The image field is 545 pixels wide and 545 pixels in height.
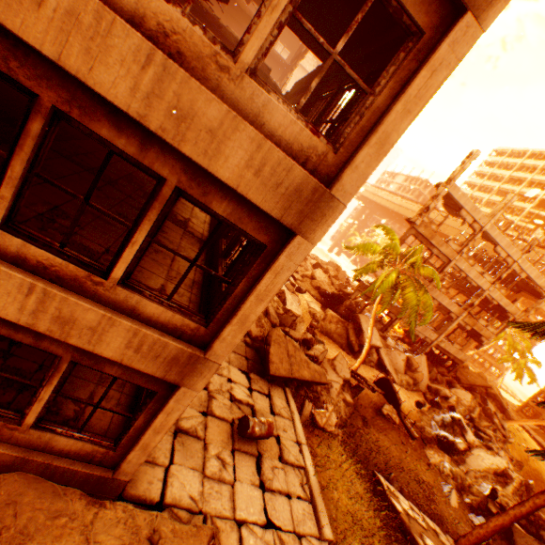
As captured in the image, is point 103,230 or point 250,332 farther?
point 250,332

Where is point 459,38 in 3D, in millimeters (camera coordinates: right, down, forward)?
(2064, -2590, 3330)

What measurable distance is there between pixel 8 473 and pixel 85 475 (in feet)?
3.80

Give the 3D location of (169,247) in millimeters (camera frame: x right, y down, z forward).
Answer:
(-1364, -328, 4031)

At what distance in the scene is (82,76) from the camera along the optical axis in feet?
9.84

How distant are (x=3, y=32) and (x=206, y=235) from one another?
6951mm

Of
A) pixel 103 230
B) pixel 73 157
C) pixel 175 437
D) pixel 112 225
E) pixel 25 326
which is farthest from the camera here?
pixel 73 157

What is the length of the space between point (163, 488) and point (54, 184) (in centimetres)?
596

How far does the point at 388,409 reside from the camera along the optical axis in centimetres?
1677

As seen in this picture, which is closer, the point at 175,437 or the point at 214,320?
the point at 214,320

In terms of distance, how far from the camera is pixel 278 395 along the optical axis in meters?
11.1

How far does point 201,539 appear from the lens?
5297mm

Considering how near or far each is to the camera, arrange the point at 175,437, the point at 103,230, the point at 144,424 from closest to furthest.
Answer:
1. the point at 144,424
2. the point at 103,230
3. the point at 175,437

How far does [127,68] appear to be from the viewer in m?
3.02

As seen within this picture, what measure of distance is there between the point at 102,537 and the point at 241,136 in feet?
19.8

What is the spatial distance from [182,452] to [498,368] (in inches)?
3230

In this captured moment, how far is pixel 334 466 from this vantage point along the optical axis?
9894mm

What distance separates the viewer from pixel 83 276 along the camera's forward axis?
3940mm

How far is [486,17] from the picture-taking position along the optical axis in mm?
3281

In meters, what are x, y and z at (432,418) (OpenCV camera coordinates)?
(10.52, 9.60, 19.32)

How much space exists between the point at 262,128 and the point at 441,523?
16282 millimetres

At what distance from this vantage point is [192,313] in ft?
14.7

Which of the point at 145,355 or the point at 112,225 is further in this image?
the point at 112,225
